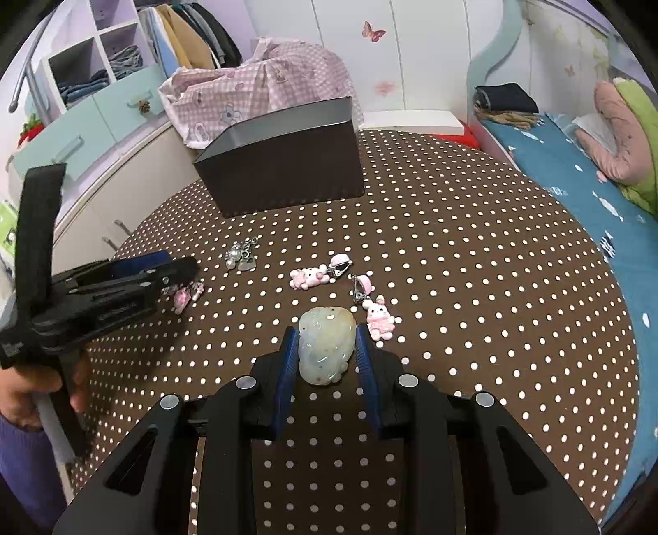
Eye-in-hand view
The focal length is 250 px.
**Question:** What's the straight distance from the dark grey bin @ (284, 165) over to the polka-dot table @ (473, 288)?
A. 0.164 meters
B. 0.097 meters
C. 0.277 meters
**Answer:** A

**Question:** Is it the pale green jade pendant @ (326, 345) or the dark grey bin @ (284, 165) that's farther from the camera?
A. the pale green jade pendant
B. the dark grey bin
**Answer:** B

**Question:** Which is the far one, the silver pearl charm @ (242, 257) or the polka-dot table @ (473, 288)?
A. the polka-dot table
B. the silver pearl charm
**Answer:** B

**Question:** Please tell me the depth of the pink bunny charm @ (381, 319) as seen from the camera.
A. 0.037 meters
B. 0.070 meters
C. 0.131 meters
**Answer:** C

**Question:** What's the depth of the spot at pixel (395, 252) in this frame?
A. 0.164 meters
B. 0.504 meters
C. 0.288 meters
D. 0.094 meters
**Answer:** A

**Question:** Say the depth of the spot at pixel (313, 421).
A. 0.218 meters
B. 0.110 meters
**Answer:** B

